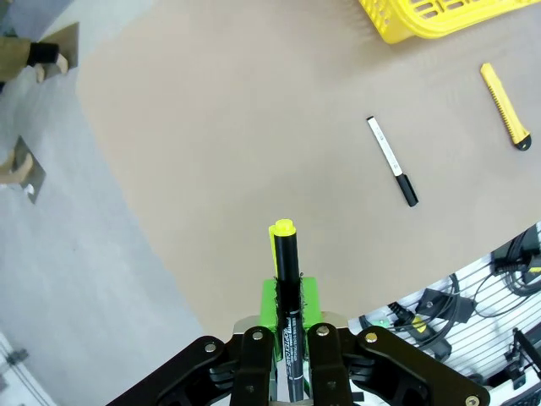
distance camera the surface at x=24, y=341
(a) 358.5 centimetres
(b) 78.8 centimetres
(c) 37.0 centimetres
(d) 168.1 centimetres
(d)
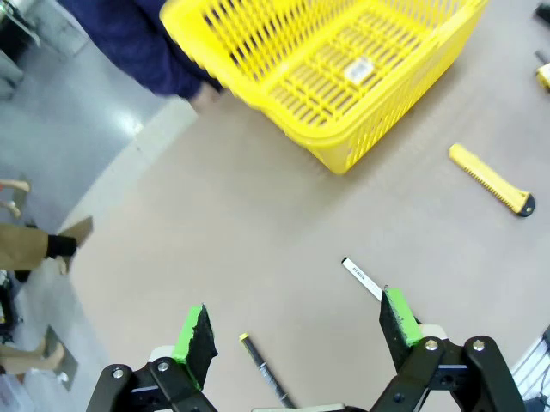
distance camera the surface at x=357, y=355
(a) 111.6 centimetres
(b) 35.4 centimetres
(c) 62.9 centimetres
(b)
